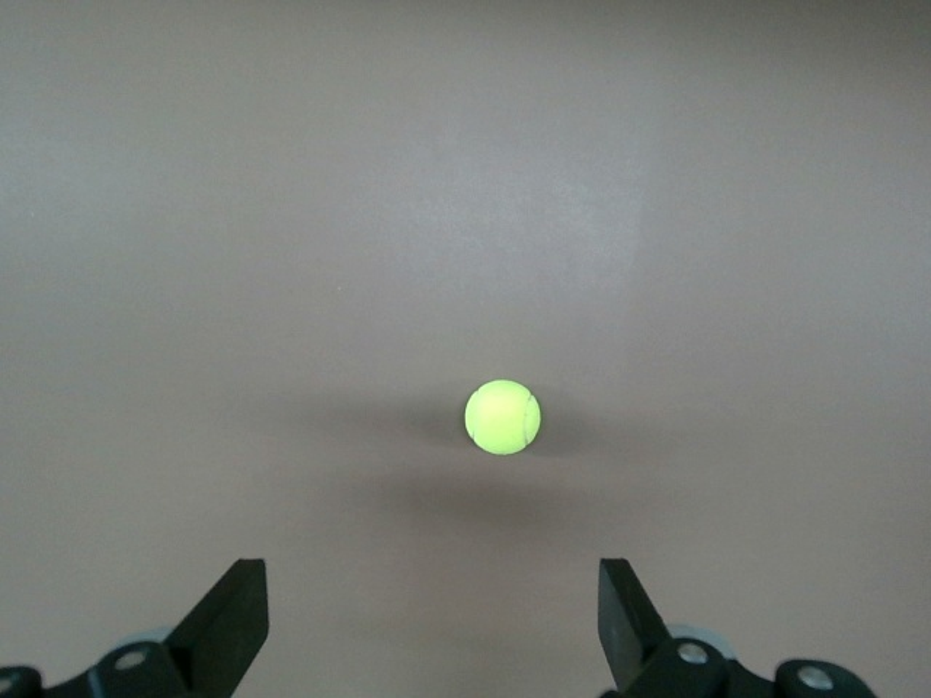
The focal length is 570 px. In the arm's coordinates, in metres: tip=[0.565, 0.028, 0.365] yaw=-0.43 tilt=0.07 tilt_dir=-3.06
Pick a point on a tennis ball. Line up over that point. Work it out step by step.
Tennis ball: at (502, 410)
Going straight down, the gripper lands at: (484, 372)
Offset right in the picture ≈ 0.016 m
Offset up in the picture ≈ -0.025 m
Picture right, in the arm's axes = (cos(yaw), sin(yaw)) = (cos(-0.43), sin(-0.43)) = (0.909, -0.417)
Picture up, in the arm's axes = (-sin(yaw), cos(yaw)) = (0.417, 0.909)
Move = offset right × picture right + offset up × picture up = 0.016 × (0.909, -0.417) + (-0.025) × (0.417, 0.909) = (0.004, -0.029) m
Goal = tip + move = (0.565, 0.028) + (0.004, -0.029) = (0.569, -0.001) m
Length of the move = √(0.004² + (-0.029)²) = 0.029 m
Already lined up (within 0.02 m)? 0.029 ≥ 0.02, so no
